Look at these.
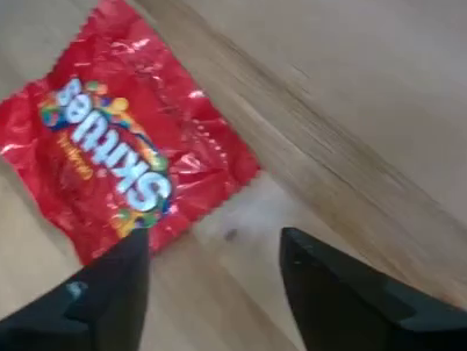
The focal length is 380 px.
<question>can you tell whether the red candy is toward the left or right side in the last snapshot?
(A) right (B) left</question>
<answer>B</answer>
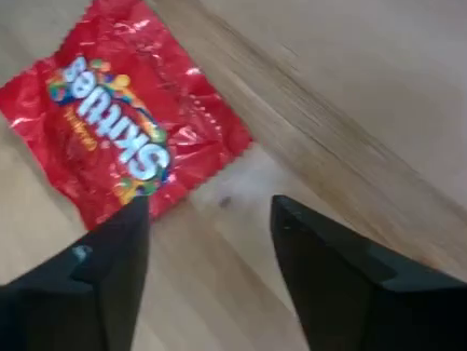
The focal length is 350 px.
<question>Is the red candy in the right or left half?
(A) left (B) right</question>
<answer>A</answer>
